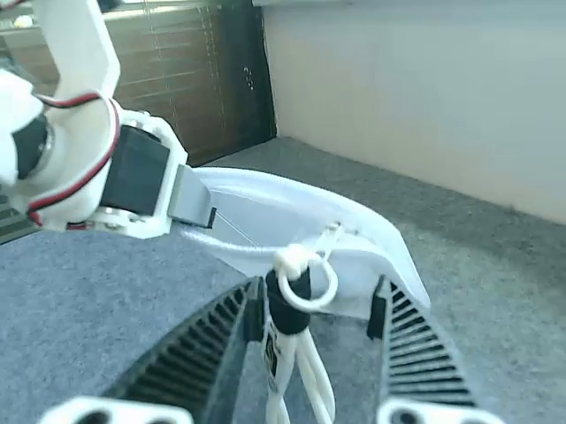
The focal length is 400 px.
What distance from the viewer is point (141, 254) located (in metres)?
0.472

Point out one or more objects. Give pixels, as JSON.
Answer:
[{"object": "cord", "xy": [295, 291]}]

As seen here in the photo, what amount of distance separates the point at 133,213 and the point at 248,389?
0.199m

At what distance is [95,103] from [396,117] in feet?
1.552

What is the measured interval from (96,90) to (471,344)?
311mm

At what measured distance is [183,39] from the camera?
2.108ft

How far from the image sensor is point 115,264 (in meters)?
0.461

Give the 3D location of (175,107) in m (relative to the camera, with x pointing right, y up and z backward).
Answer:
(-0.197, 0.177, -0.673)

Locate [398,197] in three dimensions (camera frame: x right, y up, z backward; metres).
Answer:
(0.140, 0.020, -0.530)

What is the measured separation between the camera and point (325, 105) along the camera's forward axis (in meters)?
0.651

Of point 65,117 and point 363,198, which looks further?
point 363,198

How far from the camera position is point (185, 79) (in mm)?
667

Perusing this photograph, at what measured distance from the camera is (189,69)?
26.17 inches

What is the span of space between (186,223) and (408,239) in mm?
310

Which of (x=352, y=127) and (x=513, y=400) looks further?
(x=352, y=127)

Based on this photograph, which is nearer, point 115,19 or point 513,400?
point 513,400

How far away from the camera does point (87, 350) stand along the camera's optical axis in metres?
0.352

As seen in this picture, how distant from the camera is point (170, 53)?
2.095 feet
